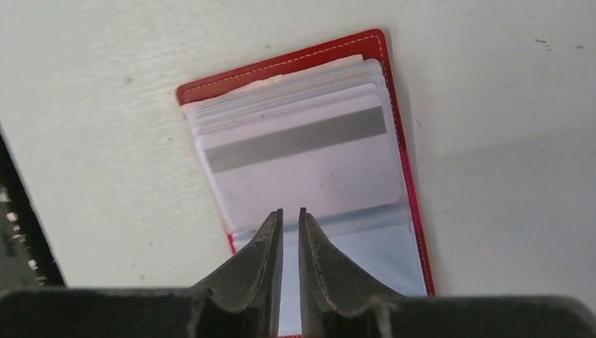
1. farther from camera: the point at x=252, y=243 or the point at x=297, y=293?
the point at x=297, y=293
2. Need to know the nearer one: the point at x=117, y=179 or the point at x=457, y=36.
the point at x=457, y=36
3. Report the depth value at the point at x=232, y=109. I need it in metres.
around 0.176 m
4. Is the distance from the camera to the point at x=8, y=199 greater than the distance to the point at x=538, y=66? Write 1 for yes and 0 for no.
1
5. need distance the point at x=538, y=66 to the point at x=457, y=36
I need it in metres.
around 0.039 m
